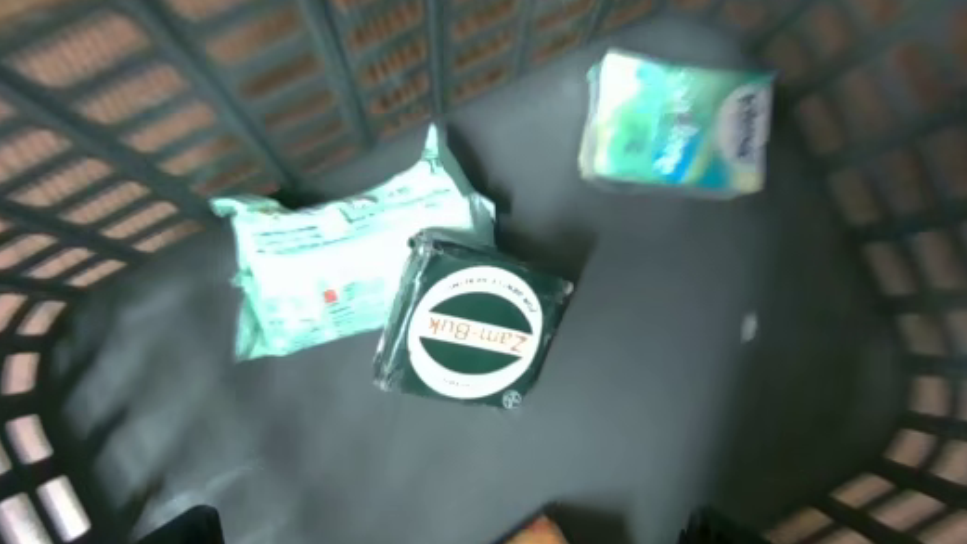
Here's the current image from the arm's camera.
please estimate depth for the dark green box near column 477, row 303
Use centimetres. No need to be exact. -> 23 centimetres
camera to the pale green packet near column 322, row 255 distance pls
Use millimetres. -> 233 millimetres
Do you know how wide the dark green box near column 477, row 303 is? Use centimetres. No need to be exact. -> 6 centimetres
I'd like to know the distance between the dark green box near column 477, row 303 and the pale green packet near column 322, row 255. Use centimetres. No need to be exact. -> 6 centimetres
